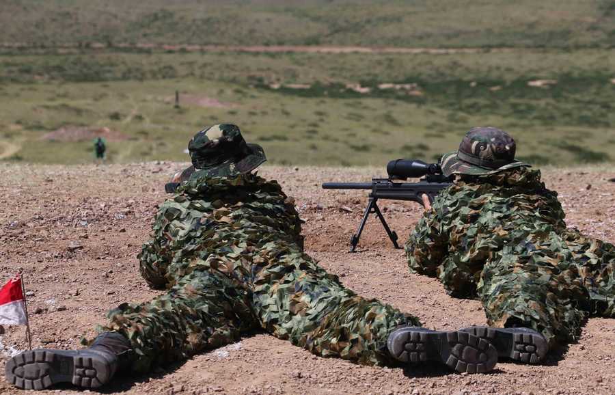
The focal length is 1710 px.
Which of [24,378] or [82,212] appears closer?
[24,378]

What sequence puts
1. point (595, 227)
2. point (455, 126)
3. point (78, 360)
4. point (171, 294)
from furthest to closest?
point (455, 126) > point (595, 227) > point (171, 294) > point (78, 360)

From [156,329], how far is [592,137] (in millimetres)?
59599

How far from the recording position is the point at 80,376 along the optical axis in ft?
30.9

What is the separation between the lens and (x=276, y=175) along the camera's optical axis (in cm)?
2570

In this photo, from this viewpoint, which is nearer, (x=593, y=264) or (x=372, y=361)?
(x=372, y=361)

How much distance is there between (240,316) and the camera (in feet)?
39.4

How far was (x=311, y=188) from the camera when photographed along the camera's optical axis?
23.5m

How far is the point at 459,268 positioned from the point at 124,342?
4399 millimetres

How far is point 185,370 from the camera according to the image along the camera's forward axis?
10.5 m

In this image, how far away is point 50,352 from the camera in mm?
9273

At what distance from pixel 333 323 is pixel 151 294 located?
3700 millimetres

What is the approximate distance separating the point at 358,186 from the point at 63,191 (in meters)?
6.22

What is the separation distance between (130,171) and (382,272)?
10.4 m

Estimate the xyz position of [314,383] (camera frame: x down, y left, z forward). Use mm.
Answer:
(1084, -42, 9984)

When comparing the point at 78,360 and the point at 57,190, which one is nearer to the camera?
the point at 78,360

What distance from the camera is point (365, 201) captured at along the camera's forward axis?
21937mm

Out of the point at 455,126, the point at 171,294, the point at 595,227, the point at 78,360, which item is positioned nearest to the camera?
the point at 78,360

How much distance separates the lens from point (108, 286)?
14.7 m

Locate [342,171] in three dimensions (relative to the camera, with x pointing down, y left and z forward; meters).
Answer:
(-0.41, -0.56, 27.33)

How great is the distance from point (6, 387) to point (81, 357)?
26.8 inches

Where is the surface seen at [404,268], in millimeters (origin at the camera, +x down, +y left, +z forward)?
(678, -917, 16266)

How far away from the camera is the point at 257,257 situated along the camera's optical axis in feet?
40.1
